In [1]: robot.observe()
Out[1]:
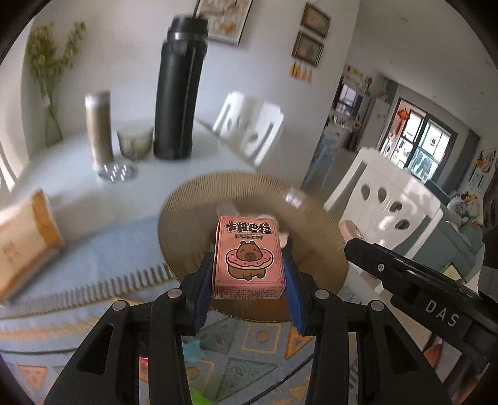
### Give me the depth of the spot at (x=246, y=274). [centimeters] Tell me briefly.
Its depth is about 10.1cm.

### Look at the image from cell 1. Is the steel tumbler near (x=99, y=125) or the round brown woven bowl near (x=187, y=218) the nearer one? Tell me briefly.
the round brown woven bowl

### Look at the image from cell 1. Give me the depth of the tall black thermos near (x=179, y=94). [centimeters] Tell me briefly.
I'd say 35.9cm.

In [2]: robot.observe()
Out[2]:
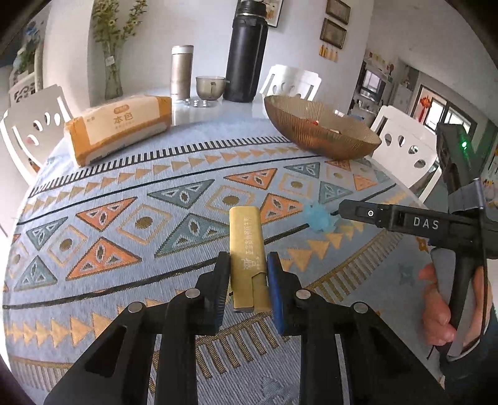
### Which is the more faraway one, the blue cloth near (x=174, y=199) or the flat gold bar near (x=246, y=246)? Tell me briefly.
The blue cloth is the farther one.

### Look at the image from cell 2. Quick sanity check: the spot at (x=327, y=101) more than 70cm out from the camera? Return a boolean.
True

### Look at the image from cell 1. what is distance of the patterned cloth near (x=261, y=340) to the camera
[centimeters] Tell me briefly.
About 19.7cm.

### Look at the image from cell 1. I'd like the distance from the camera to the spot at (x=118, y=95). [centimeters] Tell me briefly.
Depth: 57.2cm.

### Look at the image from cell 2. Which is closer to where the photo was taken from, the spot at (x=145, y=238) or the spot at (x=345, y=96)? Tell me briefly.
Should be the spot at (x=145, y=238).

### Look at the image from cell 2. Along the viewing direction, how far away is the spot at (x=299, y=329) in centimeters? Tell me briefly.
Estimated at 6.3cm.

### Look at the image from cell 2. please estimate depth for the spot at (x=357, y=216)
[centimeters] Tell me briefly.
Roughly 15.7cm.

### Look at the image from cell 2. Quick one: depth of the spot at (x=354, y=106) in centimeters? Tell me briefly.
307.1cm.

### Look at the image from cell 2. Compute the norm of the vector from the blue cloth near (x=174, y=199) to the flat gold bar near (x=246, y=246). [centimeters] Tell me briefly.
About 12.0cm.

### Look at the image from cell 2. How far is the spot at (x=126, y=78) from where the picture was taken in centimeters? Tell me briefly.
About 61.8cm.

